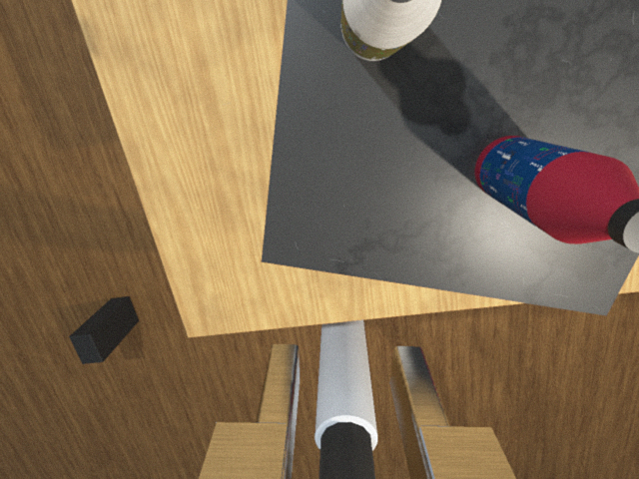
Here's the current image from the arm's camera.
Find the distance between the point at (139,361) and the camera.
5.3ft
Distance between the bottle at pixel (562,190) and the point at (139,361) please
5.9ft
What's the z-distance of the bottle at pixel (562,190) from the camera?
0.8ft
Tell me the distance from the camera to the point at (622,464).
5.7ft
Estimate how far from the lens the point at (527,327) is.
4.8ft
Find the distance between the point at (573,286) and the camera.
1.4ft
